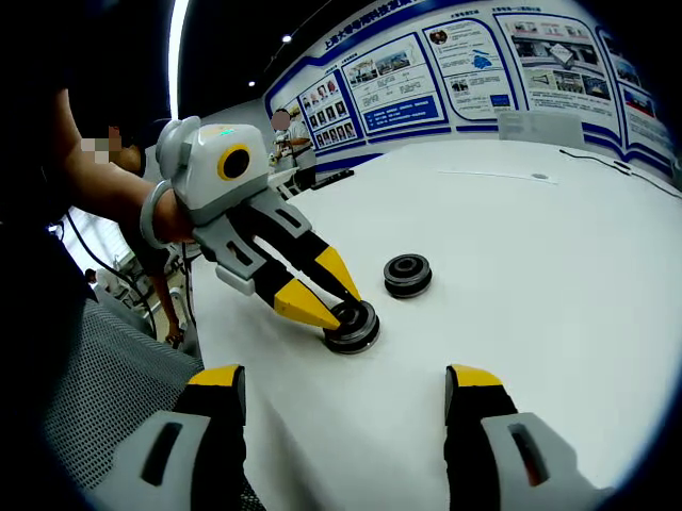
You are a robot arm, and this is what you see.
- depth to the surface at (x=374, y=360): 145 mm
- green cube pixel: Not visible
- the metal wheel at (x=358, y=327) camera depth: 153 mm
